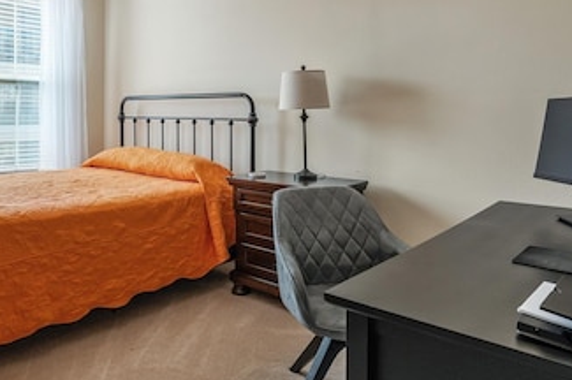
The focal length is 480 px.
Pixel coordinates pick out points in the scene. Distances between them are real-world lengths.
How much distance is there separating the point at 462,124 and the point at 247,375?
1.62 m

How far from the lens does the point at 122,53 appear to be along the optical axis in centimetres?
424

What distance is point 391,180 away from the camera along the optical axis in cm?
292

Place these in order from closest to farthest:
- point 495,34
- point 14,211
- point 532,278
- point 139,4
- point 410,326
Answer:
point 410,326 → point 532,278 → point 14,211 → point 495,34 → point 139,4

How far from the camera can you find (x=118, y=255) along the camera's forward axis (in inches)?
98.2

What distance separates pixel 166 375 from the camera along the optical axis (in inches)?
84.5

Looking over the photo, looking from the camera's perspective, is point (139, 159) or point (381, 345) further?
point (139, 159)

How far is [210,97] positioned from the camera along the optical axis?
3659mm

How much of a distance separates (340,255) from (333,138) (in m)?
1.14

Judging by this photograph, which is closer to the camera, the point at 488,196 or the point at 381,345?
the point at 381,345

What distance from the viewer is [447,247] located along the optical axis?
155 cm

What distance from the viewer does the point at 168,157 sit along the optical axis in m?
3.30

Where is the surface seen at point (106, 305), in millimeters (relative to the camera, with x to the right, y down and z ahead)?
(-939, 591, 2469)

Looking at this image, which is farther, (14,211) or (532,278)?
(14,211)

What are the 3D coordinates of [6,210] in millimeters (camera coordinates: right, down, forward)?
(-1308, 101, 2087)

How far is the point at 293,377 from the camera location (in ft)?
7.33

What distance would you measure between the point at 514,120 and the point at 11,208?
2.44m

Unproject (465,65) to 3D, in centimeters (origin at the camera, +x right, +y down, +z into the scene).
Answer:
(89, -65, 262)

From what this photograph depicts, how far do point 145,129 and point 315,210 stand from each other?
8.44ft

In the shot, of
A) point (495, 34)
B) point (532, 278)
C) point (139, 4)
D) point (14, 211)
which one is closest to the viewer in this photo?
point (532, 278)

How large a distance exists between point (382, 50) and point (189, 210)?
58.1 inches

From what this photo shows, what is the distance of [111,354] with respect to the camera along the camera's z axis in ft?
7.43

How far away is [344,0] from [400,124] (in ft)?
2.73
